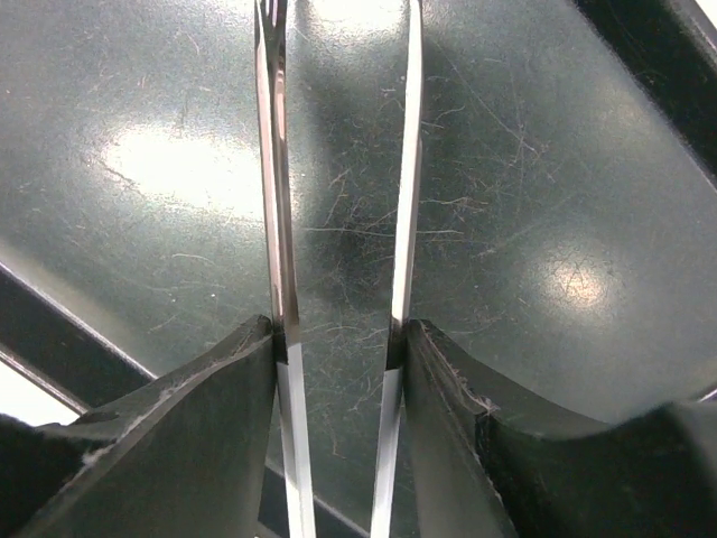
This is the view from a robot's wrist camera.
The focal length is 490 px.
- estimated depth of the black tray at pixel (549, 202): 174 mm
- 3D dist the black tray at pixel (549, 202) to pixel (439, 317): 60 mm
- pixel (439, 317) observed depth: 194 mm
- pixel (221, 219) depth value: 182 mm
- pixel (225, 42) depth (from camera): 158 mm
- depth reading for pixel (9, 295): 191 mm
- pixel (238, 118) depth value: 167 mm
